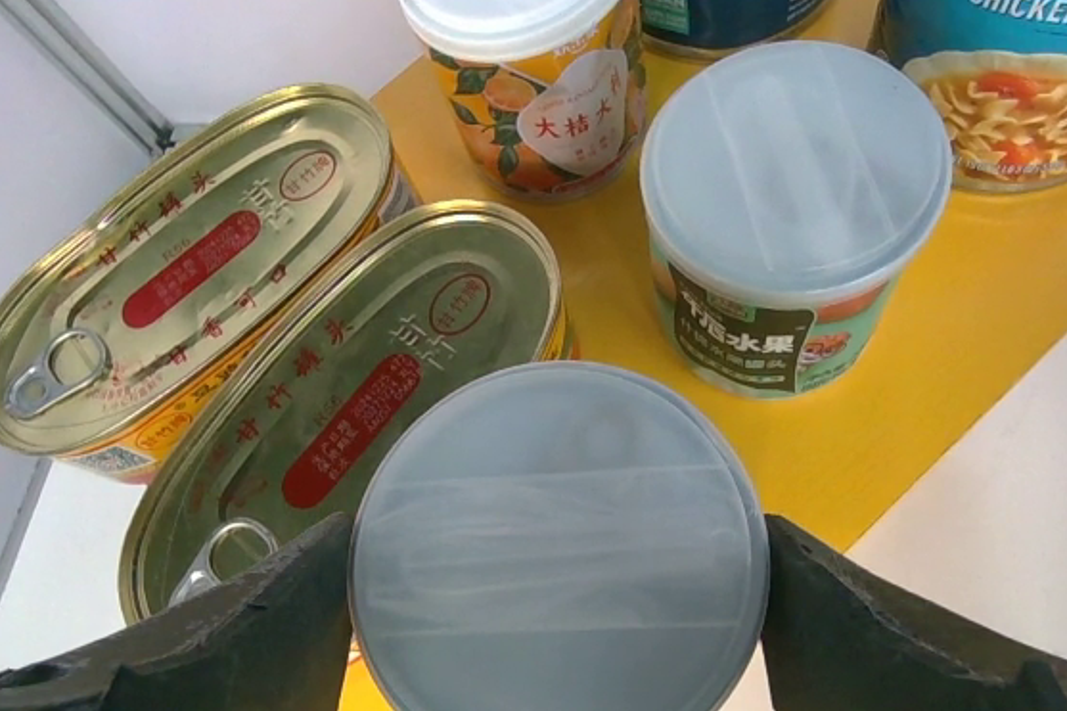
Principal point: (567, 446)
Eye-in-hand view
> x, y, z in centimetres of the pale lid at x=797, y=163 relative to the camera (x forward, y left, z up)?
16.3, -5.1, 6.2
